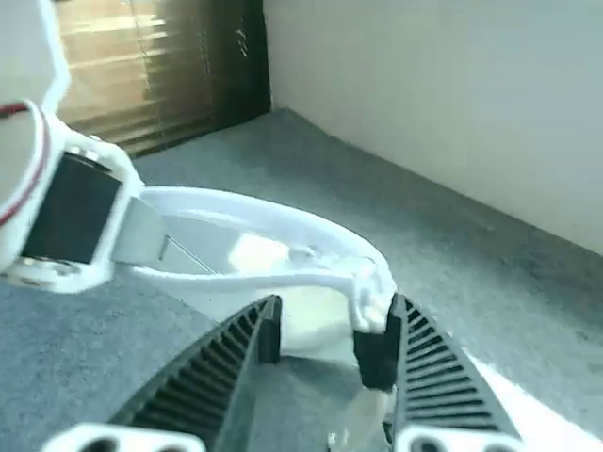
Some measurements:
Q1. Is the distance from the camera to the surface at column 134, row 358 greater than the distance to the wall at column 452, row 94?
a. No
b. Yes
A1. a.

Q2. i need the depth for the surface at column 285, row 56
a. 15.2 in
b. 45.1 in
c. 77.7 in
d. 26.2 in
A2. d.

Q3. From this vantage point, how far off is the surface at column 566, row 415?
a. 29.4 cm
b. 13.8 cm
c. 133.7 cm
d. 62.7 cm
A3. a.

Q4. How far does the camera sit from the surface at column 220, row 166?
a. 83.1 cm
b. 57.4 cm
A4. b.

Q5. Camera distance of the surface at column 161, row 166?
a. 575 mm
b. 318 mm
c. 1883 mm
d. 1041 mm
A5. a.

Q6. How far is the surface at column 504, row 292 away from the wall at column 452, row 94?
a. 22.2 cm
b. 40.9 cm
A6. a.

